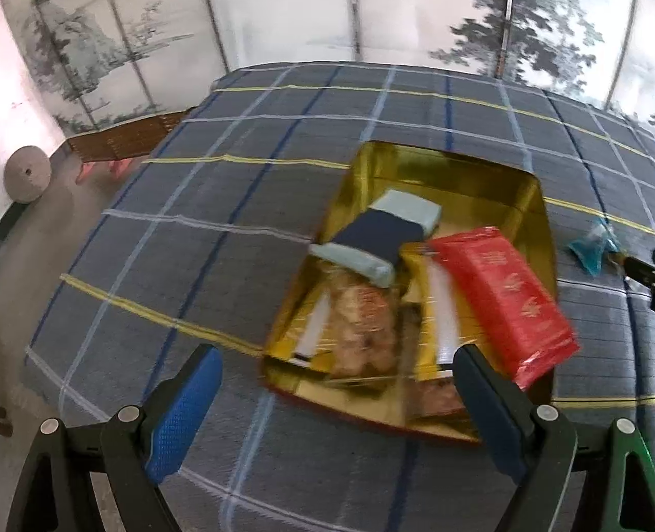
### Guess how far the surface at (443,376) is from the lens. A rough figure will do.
Looks like 15 cm.

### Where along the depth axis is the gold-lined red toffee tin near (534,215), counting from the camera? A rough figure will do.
The depth is 24 cm.

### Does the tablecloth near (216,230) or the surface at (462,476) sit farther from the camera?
the tablecloth near (216,230)

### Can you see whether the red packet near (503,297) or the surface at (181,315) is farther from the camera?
The farther one is the surface at (181,315).

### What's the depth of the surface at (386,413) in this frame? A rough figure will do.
It's about 19 cm away.

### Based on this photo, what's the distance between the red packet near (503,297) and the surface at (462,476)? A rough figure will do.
~12 cm

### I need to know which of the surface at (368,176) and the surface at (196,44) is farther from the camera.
The surface at (196,44), by depth.

